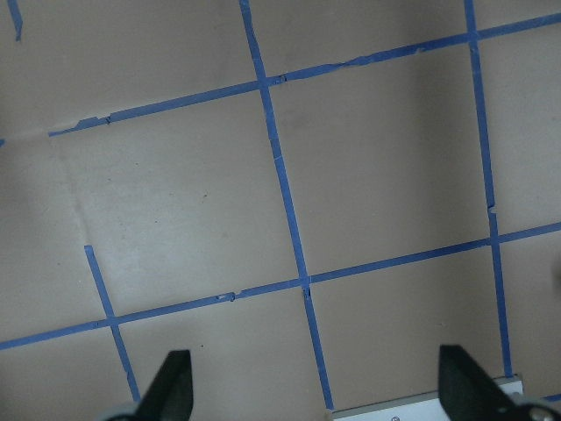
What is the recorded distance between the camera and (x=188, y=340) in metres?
0.514

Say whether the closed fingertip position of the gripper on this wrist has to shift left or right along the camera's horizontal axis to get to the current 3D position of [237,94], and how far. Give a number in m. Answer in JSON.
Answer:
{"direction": "left", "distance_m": 0.065}

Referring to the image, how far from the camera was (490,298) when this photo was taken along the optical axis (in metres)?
0.512

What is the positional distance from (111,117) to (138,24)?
10.6 centimetres

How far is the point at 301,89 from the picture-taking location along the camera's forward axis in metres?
0.454

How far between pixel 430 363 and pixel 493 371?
86mm

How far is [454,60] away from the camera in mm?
451

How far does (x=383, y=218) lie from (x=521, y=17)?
26.7 cm

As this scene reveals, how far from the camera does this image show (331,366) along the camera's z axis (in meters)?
0.526

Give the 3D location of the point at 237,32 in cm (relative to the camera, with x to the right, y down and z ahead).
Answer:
(-5.2, -19.0, 44.0)

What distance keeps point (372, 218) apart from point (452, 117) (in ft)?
0.483

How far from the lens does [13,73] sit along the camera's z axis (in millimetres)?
443

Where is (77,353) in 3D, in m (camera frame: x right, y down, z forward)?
(-0.265, 0.186, 0.514)

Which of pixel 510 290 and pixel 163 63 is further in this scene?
pixel 510 290

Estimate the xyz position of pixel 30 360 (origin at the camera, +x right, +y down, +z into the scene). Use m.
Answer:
(-0.326, 0.196, 0.515)

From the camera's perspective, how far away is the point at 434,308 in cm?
51.2

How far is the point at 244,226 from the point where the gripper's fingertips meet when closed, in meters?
0.333

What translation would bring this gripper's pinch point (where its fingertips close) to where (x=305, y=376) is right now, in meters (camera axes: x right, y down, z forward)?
(0.015, 0.160, 0.369)

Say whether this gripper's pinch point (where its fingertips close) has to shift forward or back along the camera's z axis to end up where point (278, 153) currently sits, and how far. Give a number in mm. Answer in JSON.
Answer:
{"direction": "forward", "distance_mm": 308}

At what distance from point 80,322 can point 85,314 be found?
0.51 inches

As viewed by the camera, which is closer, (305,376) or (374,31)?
(374,31)

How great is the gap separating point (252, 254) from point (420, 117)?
25.4 centimetres

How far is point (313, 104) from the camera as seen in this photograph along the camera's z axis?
0.457 metres

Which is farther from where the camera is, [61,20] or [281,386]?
[281,386]

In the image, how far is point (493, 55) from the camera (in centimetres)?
45.1
